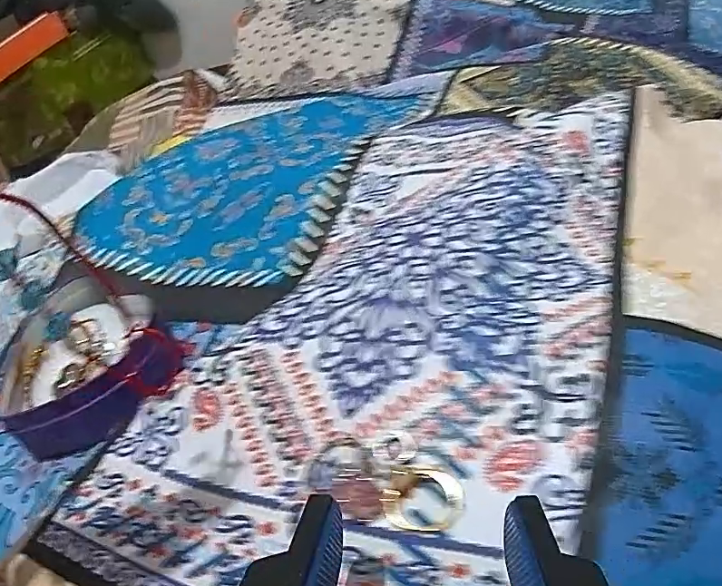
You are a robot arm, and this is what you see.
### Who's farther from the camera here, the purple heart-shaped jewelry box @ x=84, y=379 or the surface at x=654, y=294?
The purple heart-shaped jewelry box @ x=84, y=379 is the farther one.

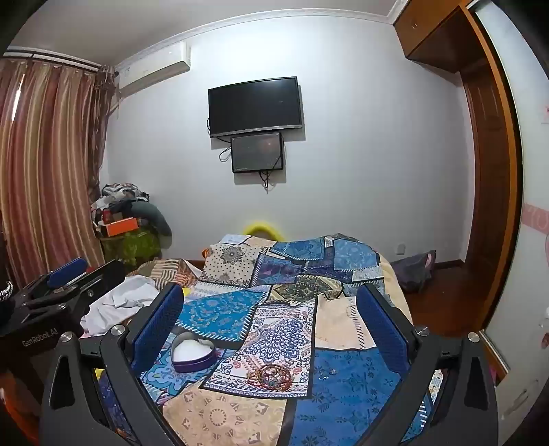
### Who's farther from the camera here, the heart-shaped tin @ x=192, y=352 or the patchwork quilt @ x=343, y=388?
The heart-shaped tin is the farther one.

